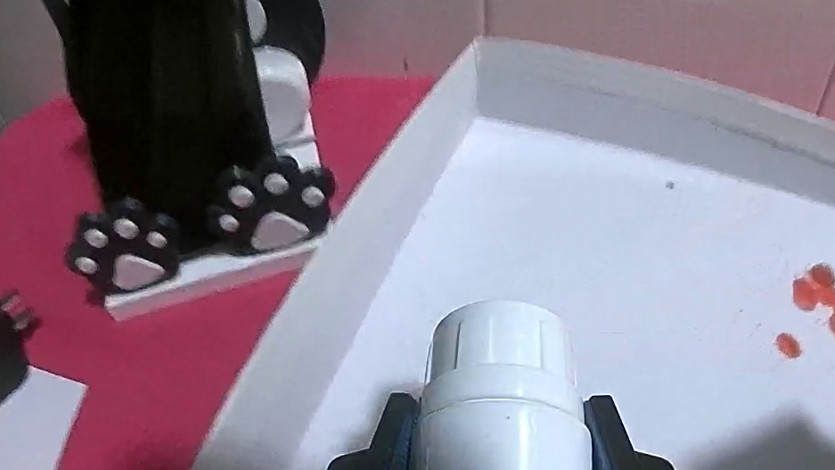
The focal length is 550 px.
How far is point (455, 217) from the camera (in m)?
0.216
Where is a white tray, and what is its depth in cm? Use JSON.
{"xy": [655, 207], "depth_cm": 22.2}
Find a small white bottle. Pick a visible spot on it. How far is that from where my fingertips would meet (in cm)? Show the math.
Where the fingertips would meet: pixel (495, 426), depth ≈ 13.1 cm
Small white bottle: pixel (502, 452), depth ≈ 8.7 cm
Forward = object depth − fingertip depth = 8.7 − 13.1 = -4.4 cm
Right of the fingertips ≈ 0.1 cm
Down from the fingertips ≈ -0.7 cm
Distance = √(forward² + right² + down²) = √((-4.4)² + 0.1² + (-0.7)²) = 4.5 cm
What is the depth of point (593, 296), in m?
0.194
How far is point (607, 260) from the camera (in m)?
0.204
